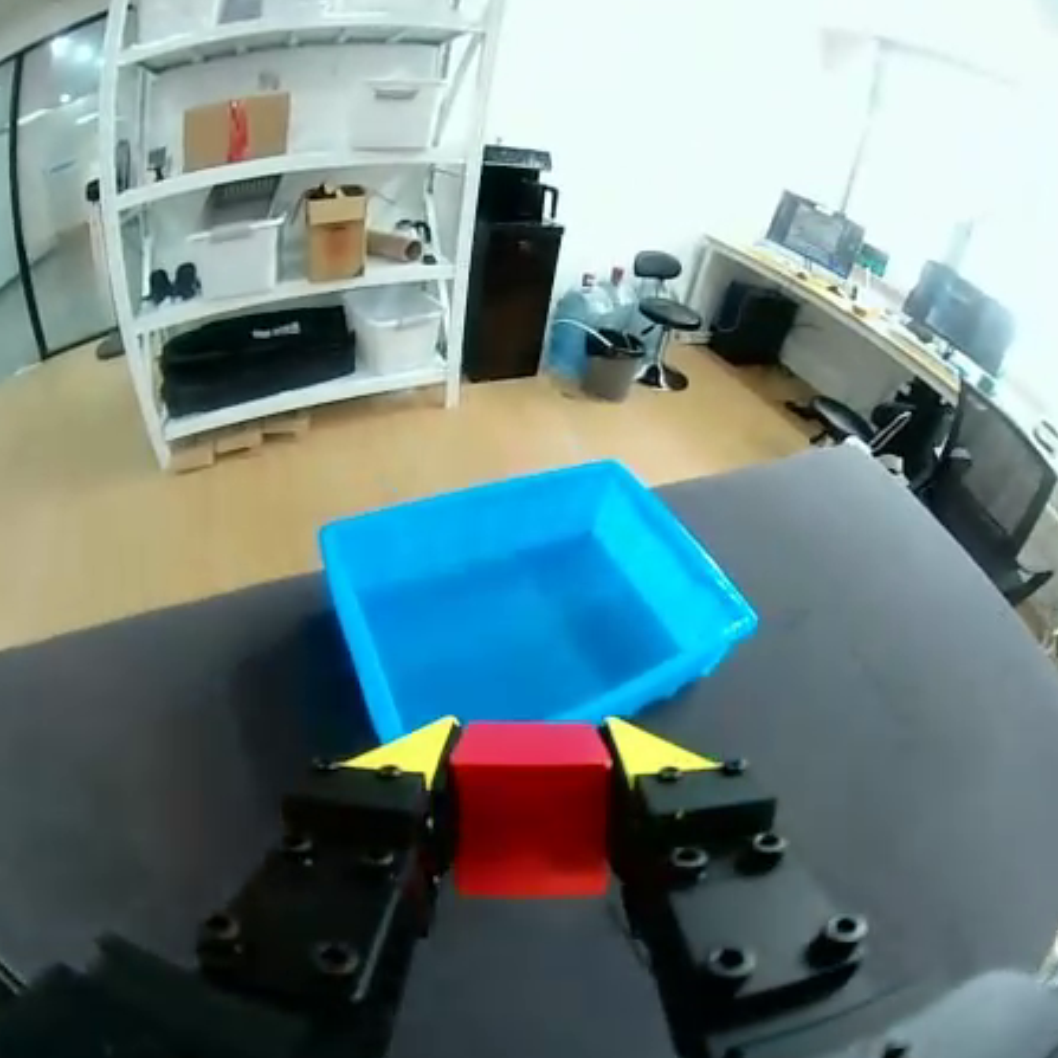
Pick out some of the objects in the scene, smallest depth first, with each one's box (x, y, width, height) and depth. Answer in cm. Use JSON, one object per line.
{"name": "blue plastic bin", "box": [320, 462, 437, 279], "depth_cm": 36.7}
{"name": "white metal shelf", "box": [118, 149, 348, 62], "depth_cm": 100.1}
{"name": "white plastic storage box", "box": [185, 218, 97, 80], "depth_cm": 105.1}
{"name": "cardboard box", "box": [305, 185, 62, 97], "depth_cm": 109.7}
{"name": "white metal shelf", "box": [135, 258, 319, 76], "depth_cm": 133.6}
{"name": "white plastic storage box", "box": [343, 286, 100, 88], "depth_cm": 157.2}
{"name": "white metal shelf", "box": [163, 357, 284, 86], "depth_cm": 163.3}
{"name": "black office chair", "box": [634, 251, 71, 140], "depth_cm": 201.4}
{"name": "black stool", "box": [637, 296, 66, 95], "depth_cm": 203.2}
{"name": "computer monitor", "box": [767, 192, 97, 85], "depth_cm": 204.5}

